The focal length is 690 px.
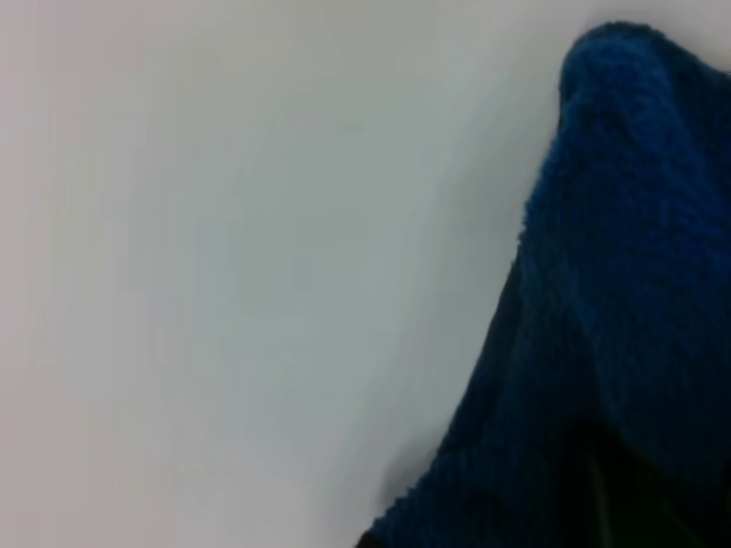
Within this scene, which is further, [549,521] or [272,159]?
[272,159]

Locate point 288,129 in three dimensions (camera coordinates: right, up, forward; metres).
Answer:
(-0.015, 0.032, 0.147)

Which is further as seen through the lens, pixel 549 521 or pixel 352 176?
pixel 352 176

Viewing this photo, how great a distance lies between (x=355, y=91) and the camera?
14.3cm

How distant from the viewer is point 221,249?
153 mm

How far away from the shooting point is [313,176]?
5.76 inches

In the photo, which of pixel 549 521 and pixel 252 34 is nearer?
pixel 549 521

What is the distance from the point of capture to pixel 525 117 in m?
0.134

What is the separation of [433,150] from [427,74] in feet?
0.049

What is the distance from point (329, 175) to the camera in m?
0.145

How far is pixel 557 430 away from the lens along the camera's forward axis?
0.414ft

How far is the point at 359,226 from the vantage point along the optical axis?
0.475ft

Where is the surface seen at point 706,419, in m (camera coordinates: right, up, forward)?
(0.057, -0.023, 0.116)

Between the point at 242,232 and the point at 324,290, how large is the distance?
22mm

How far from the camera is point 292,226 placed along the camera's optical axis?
14.8 centimetres

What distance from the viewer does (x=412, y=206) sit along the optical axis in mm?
141

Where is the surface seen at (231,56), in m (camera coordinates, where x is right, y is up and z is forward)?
(-0.027, 0.048, 0.149)

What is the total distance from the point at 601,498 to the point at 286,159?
3.53 inches

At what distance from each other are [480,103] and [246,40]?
51mm

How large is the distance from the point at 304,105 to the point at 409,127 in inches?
0.90

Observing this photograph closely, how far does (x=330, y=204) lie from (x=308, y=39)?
0.034m
